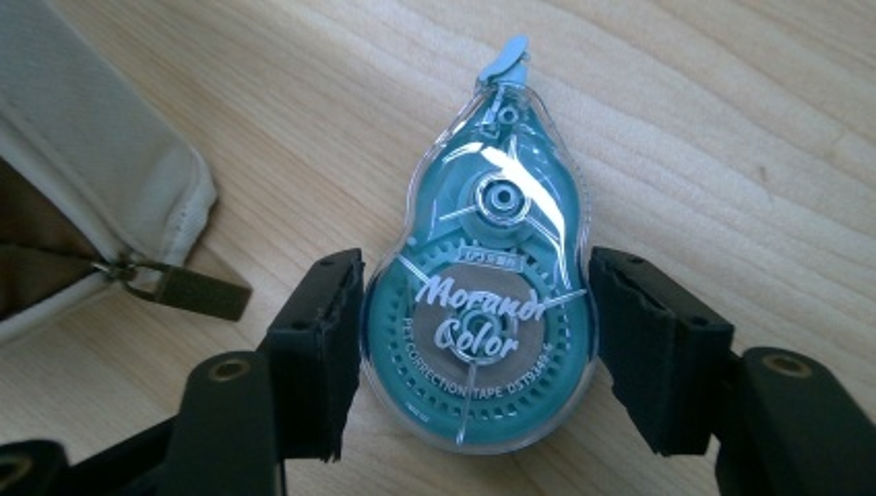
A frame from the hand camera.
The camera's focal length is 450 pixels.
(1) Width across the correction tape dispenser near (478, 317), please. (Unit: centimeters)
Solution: roughly 3.7 centimetres
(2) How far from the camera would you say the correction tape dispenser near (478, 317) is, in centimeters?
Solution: Roughly 8.2 centimetres.
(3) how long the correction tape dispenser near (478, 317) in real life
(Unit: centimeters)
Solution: Best guess, 6.6 centimetres.
